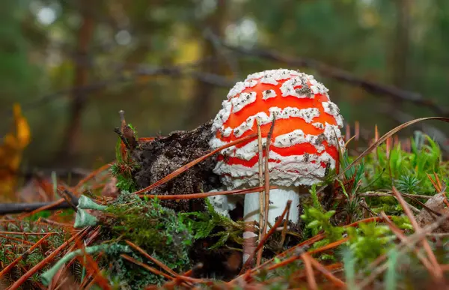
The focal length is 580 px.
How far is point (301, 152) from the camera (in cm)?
23.4
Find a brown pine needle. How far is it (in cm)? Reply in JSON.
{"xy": [267, 192], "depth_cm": 22.6}
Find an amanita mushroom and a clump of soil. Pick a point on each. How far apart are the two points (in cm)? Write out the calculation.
Amanita mushroom: at (289, 136), depth ≈ 23.3 cm
Clump of soil: at (174, 159), depth ≈ 24.2 cm
Difference in the image plane ≈ 4.8 cm
Depth difference = 24.2 - 23.3 = 0.9 cm
Straight-line distance = √(difference in the image plane² + depth difference²) = √(4.8² + 0.9²) = 4.9 cm
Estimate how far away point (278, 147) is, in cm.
23.3
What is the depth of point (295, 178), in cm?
23.5
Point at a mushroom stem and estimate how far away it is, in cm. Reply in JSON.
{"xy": [273, 207], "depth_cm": 24.3}
